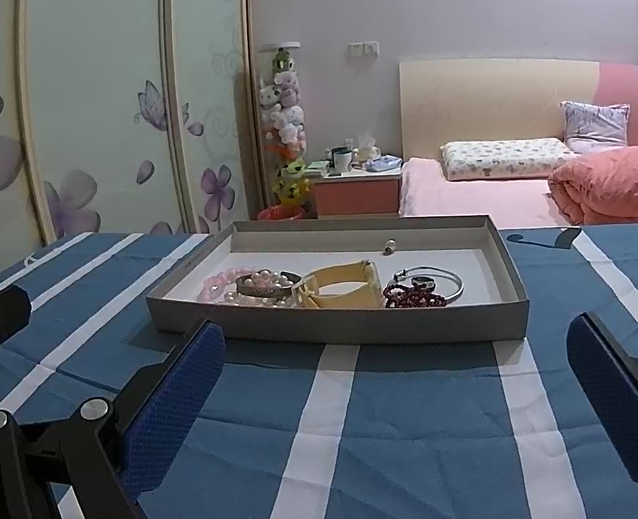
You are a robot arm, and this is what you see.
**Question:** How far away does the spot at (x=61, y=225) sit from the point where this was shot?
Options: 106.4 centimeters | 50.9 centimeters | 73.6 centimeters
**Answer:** 106.4 centimeters

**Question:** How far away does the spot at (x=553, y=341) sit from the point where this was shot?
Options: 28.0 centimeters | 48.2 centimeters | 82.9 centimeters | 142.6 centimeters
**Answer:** 28.0 centimeters

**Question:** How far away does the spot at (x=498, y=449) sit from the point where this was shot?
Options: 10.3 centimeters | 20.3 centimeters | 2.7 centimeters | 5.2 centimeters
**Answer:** 20.3 centimeters

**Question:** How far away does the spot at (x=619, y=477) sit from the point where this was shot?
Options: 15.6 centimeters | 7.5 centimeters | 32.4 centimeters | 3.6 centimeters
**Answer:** 15.6 centimeters

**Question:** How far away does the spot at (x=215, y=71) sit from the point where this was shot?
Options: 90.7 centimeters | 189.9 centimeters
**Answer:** 189.9 centimeters

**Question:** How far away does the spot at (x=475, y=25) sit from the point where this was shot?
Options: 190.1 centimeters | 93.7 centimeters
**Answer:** 190.1 centimeters

